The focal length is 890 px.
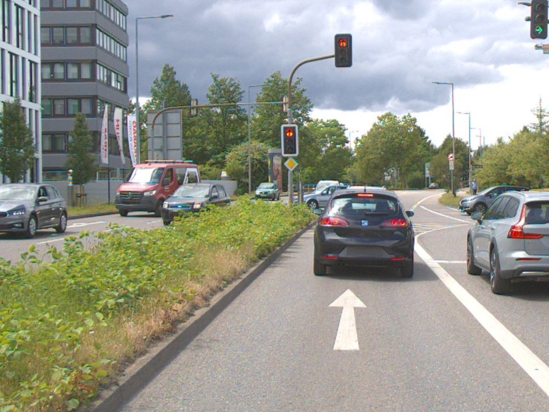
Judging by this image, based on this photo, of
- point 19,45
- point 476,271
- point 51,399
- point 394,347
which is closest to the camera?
point 51,399

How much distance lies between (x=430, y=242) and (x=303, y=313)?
14663 mm

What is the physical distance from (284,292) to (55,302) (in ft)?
17.0

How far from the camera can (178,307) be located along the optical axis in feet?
28.4

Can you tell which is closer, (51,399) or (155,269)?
(51,399)

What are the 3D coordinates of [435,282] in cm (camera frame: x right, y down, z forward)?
(265, 121, 1445)

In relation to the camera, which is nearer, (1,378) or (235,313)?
(1,378)

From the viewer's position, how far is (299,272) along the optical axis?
53.8ft

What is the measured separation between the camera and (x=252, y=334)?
9400 mm

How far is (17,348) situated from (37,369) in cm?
26

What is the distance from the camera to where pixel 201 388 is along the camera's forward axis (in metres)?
7.07

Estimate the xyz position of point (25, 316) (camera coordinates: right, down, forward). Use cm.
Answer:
(-200, 84, 742)

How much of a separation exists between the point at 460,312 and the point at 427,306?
0.66 metres

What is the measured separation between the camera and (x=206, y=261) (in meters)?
13.7

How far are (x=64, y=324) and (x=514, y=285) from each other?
757cm

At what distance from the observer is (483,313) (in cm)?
1086

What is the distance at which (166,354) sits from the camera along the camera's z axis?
25.1ft

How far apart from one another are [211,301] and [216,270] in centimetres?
194

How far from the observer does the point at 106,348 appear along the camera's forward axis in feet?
23.0

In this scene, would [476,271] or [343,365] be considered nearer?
[343,365]

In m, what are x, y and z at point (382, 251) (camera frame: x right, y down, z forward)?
(1.76, 0.70, 14.39)

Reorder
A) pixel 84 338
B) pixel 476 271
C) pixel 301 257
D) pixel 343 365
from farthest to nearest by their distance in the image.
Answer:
pixel 301 257 → pixel 476 271 → pixel 343 365 → pixel 84 338

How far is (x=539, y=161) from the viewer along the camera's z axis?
69.1 metres
